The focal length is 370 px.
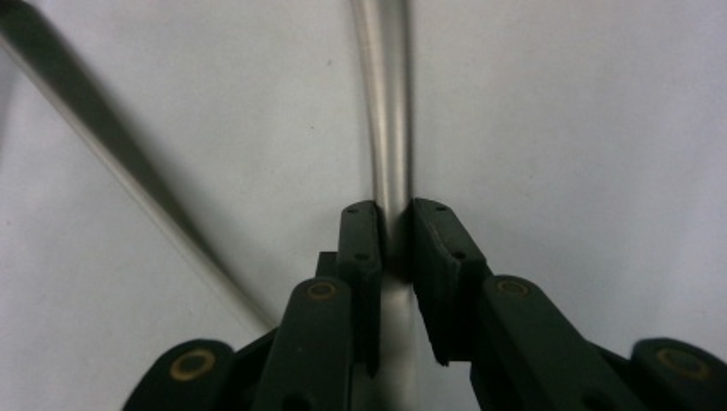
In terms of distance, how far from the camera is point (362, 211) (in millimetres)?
90

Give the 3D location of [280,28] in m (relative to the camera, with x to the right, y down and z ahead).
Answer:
(-0.023, -0.051, 0.106)

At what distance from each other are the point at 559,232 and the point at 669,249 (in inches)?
1.30

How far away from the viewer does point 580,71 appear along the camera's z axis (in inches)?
4.17

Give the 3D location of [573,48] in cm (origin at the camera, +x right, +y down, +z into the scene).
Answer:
(6.1, -4.5, 10.6)

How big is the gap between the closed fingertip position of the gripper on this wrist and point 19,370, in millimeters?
123

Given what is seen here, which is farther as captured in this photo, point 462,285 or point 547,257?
point 547,257

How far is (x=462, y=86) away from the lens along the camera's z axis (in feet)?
0.349

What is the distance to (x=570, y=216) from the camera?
10.8cm

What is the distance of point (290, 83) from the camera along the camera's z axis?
0.350 feet

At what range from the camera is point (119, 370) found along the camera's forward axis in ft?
0.368

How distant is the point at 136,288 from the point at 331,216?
0.063 metres

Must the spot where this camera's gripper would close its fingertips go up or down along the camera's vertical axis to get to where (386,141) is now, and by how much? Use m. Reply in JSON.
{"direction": "up", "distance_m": 0.024}

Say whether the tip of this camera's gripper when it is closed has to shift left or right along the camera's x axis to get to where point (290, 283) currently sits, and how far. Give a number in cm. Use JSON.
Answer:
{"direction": "left", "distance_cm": 3.2}

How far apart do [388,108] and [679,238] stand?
9.4 cm

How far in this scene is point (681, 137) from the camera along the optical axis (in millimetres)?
107

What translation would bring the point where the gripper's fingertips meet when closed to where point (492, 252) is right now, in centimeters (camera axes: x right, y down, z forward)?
(2.8, 0.7, -0.3)

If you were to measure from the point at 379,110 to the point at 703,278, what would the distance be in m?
0.107

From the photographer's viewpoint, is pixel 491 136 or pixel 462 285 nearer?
pixel 462 285

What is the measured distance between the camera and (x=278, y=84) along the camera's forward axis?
107 mm

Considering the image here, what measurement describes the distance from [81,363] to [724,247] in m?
0.195

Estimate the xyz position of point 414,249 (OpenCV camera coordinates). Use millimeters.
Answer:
(13, 11, 91)

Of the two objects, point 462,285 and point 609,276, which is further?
point 609,276

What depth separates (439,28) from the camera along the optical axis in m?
0.105

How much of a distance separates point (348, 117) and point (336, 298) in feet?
0.194
